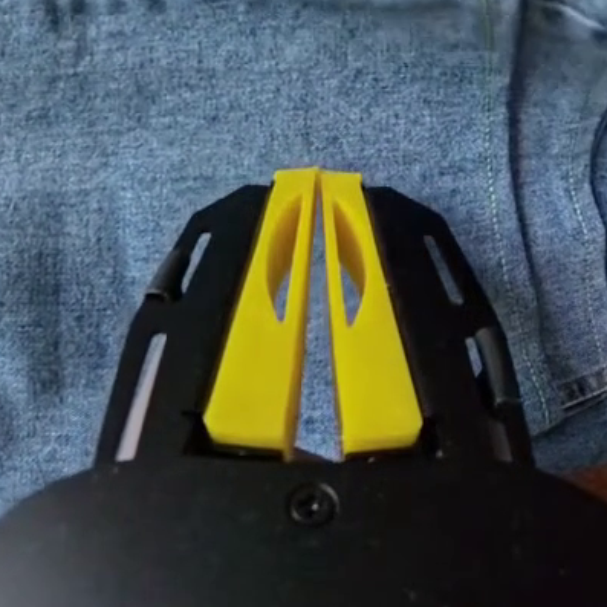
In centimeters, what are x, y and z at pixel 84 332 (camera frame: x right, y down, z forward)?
(-21.4, 3.8, 40.3)

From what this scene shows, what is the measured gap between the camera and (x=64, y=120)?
1.256 ft

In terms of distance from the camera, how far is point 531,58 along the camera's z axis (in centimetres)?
37.4

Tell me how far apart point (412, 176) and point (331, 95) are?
113 millimetres

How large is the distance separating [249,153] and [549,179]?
12.40 inches

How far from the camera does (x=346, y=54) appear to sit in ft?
1.233

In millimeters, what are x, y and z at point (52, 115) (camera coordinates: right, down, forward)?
(-271, -181, 381)

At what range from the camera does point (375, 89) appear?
15.00 inches

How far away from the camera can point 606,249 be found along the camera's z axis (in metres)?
0.410

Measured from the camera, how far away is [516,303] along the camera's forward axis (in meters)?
0.401

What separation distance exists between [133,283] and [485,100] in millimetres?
400

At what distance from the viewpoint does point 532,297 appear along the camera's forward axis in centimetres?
40.0

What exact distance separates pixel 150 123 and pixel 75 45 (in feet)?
0.434

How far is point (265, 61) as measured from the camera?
37.8 centimetres

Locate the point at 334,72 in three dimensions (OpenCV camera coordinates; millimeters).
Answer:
(30, -224, 379)

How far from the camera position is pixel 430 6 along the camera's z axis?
14.29 inches

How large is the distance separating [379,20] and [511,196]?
0.751 ft

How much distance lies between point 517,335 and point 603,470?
24.7 centimetres
